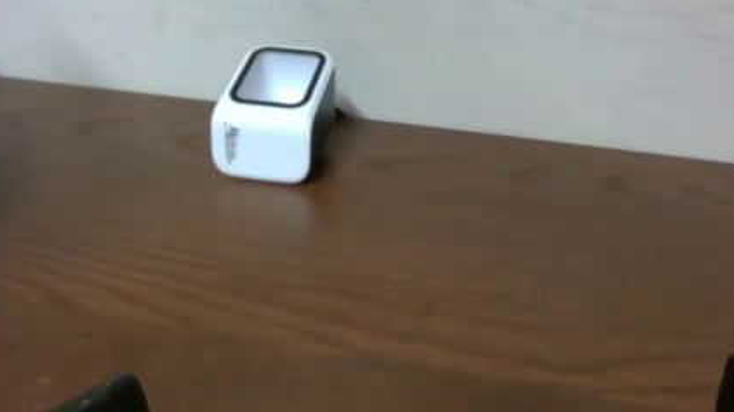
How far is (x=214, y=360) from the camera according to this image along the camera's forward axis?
1.077 feet

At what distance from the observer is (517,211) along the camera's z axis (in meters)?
0.473

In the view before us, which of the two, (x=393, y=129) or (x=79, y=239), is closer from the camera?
(x=79, y=239)

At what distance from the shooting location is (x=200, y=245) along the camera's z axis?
16.78 inches

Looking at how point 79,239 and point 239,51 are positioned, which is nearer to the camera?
point 79,239

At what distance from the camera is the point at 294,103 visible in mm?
477

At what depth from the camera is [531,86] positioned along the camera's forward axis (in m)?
0.571

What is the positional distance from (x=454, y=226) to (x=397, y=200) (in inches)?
2.36

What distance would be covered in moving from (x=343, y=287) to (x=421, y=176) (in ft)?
0.573

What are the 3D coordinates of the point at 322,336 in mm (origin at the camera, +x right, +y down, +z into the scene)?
(-26, 79, 346)

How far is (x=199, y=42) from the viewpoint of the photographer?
24.45 inches

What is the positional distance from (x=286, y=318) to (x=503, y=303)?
0.465ft

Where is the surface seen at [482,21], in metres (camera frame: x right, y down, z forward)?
(0.115, -0.182, 0.550)

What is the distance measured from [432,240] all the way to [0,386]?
27.9cm

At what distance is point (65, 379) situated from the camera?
31.7 centimetres

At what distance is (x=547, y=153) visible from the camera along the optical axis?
57.1cm

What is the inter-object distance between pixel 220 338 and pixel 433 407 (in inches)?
5.29

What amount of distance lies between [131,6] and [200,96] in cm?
11.3

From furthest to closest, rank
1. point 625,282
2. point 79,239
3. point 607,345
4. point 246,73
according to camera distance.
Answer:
point 246,73, point 79,239, point 625,282, point 607,345

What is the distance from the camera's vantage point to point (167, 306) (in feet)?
1.207

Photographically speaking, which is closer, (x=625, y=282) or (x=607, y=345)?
(x=607, y=345)

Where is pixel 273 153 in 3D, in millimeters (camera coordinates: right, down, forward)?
(-75, -43, 474)

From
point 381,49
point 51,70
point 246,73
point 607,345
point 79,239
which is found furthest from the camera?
point 51,70
